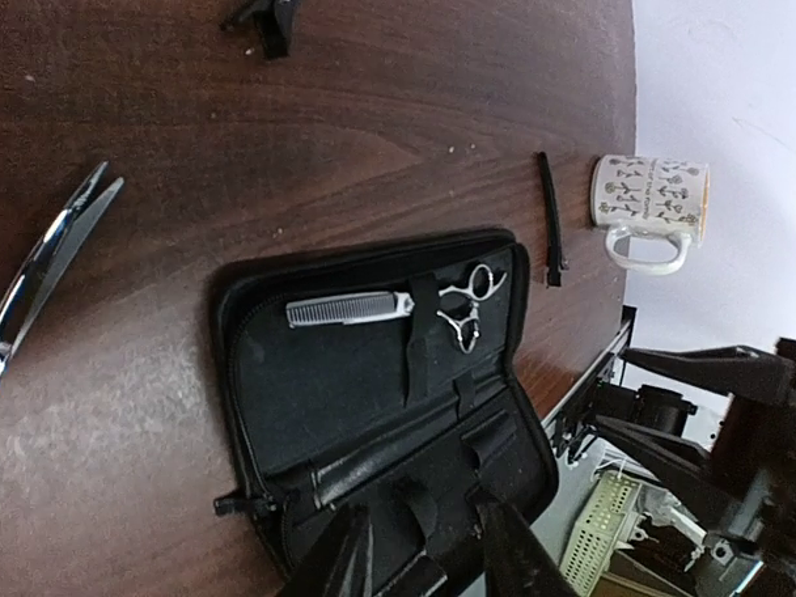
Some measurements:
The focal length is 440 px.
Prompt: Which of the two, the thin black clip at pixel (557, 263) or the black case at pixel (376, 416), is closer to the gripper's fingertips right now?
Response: the black case

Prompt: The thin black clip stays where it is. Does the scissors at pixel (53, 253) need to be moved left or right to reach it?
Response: right

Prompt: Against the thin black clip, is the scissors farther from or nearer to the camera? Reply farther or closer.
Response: closer

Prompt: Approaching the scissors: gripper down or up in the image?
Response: up

